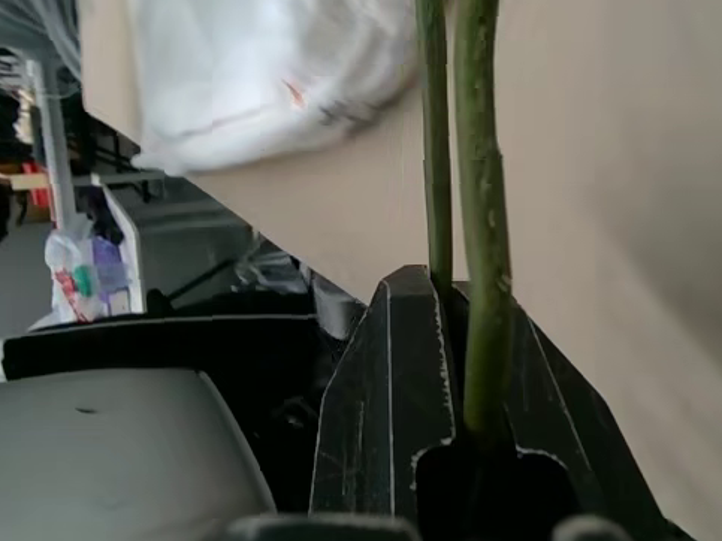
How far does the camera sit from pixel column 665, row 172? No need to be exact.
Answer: 11 centimetres.
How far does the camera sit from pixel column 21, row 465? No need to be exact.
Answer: 25 centimetres.
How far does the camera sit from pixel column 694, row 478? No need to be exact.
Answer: 11 centimetres.
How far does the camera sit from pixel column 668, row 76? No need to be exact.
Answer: 11 centimetres.
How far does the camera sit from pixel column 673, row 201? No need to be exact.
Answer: 11 centimetres.
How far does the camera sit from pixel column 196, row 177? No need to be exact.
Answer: 36 centimetres.
